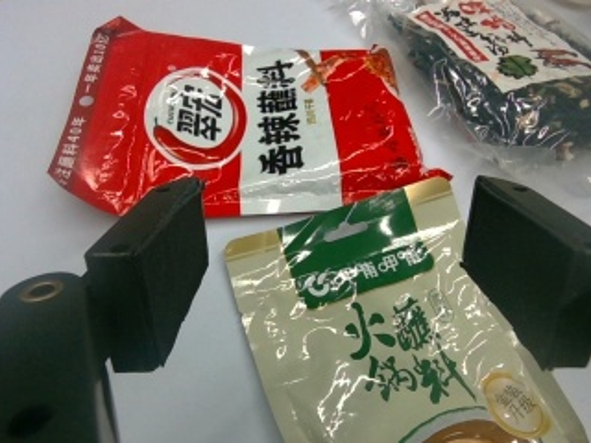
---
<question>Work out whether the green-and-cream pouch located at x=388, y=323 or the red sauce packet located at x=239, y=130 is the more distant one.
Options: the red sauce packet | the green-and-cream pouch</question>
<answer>the red sauce packet</answer>
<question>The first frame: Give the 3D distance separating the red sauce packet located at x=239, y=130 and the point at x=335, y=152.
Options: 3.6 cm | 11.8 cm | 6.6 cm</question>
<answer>6.6 cm</answer>
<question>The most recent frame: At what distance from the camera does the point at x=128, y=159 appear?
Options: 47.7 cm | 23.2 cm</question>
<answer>23.2 cm</answer>
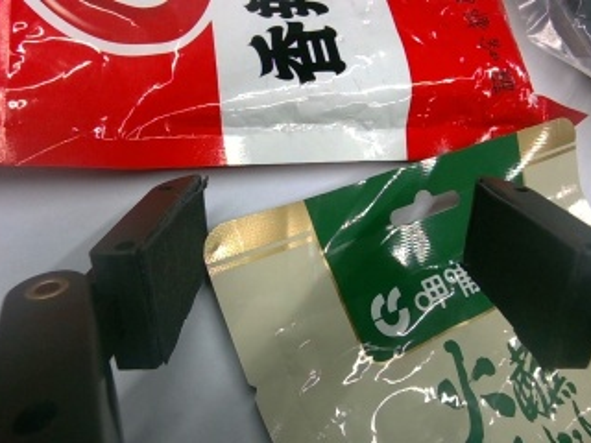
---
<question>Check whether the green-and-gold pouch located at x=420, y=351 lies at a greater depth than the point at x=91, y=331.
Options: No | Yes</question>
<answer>Yes</answer>
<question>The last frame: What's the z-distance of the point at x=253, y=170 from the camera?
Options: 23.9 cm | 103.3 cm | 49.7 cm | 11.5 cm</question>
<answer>11.5 cm</answer>
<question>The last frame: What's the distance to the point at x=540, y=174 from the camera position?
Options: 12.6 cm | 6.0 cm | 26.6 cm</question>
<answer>12.6 cm</answer>
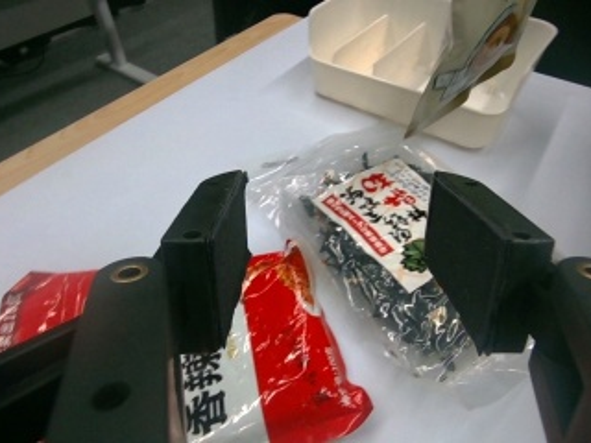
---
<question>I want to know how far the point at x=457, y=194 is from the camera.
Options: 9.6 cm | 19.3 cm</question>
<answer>9.6 cm</answer>
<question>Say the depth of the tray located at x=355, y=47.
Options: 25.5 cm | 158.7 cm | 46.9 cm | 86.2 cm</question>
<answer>46.9 cm</answer>
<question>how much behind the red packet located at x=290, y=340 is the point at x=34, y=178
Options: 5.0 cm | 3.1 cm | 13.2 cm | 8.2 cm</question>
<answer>13.2 cm</answer>
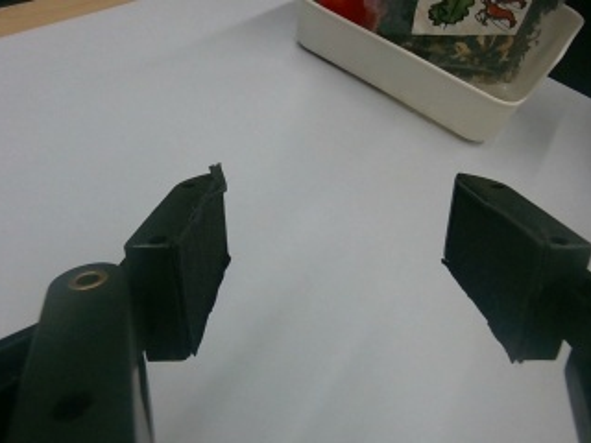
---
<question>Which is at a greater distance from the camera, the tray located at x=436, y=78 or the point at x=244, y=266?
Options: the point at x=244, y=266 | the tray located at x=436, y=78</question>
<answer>the tray located at x=436, y=78</answer>
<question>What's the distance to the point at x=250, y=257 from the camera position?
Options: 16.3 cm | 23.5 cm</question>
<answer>23.5 cm</answer>
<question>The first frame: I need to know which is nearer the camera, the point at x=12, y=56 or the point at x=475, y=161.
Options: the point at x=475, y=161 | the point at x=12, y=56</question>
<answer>the point at x=475, y=161</answer>
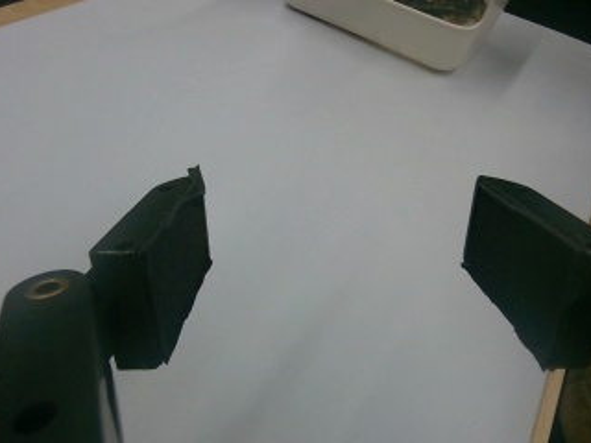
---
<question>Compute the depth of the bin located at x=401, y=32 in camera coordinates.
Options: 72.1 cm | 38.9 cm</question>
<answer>38.9 cm</answer>
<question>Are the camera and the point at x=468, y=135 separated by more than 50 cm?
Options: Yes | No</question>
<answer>No</answer>
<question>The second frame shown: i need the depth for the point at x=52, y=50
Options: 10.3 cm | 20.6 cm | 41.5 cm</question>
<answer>10.3 cm</answer>
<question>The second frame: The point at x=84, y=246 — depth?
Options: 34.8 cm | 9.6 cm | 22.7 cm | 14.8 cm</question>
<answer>9.6 cm</answer>
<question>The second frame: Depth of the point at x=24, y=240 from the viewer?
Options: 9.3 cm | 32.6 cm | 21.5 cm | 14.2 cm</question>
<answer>9.3 cm</answer>
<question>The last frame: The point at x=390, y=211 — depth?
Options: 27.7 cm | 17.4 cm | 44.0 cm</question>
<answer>27.7 cm</answer>
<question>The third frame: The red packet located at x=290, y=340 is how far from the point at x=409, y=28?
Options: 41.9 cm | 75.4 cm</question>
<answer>41.9 cm</answer>
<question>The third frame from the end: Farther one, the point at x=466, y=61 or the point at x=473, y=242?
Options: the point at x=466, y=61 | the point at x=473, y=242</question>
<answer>the point at x=466, y=61</answer>
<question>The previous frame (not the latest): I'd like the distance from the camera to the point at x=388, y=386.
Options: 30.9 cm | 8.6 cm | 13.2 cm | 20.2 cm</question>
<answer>20.2 cm</answer>
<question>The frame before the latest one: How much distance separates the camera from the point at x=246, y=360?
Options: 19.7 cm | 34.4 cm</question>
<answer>19.7 cm</answer>
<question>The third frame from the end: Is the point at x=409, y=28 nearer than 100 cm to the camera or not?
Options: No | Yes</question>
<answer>Yes</answer>
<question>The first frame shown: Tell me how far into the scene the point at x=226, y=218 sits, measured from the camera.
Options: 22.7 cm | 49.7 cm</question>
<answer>22.7 cm</answer>
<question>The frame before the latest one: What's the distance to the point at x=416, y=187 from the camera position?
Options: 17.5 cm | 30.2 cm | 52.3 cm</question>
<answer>30.2 cm</answer>
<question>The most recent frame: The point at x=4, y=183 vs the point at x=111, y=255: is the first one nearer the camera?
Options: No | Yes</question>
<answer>No</answer>
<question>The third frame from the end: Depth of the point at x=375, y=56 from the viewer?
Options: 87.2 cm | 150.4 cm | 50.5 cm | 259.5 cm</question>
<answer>50.5 cm</answer>
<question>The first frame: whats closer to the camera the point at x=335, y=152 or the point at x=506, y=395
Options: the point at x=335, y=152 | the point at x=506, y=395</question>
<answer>the point at x=506, y=395</answer>
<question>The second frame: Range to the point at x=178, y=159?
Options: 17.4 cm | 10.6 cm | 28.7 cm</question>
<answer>10.6 cm</answer>
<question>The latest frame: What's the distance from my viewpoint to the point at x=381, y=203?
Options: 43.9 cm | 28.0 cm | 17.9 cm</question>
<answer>28.0 cm</answer>
